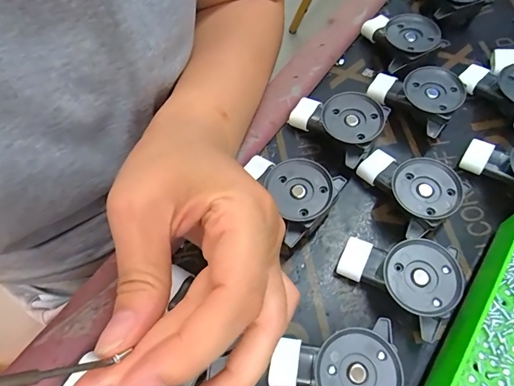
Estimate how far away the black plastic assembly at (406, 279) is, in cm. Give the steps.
Opposite edges: (349, 238), (450, 316)
True size ≈ 7.6 cm
Size in the image = √((450 - 349)² + (316 - 238)²) = 128 px
Focal length ≈ 350 px
Distance = focal length · true size / size in the image = 350 · 7.6 / 128 = 20.8 cm
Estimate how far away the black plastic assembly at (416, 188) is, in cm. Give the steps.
Opposite edges: (375, 150), (436, 227)
True size ≈ 6.6 cm
Size in the image = √((436 - 375)² + (227 - 150)²) = 98 px
Distance = focal length · true size / size in the image = 350 · 6.6 / 98 = 23.6 cm
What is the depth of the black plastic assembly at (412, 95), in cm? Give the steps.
Opposite edges: (379, 73), (449, 120)
True size ≈ 6.5 cm
Size in the image = √((449 - 379)² + (120 - 73)²) = 84 px
Distance = focal length · true size / size in the image = 350 · 6.5 / 84 = 27.1 cm
